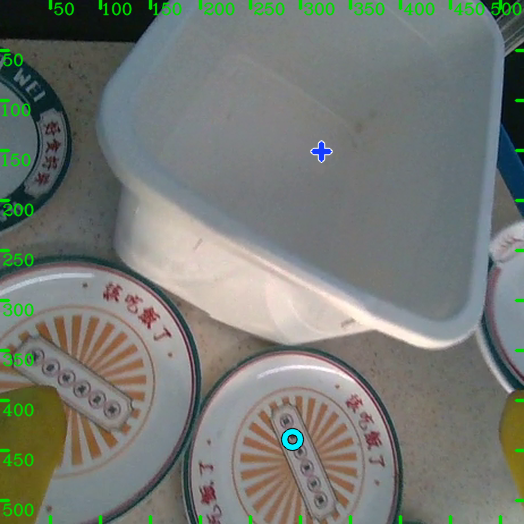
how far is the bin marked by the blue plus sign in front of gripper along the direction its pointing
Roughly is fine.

Looks like 16 inches.

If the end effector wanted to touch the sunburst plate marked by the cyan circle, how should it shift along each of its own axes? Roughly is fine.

0 inches to the right, 9 inches down and 7 inches forward in the gripper frame.

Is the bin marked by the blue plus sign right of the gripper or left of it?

Right, judging by the image.

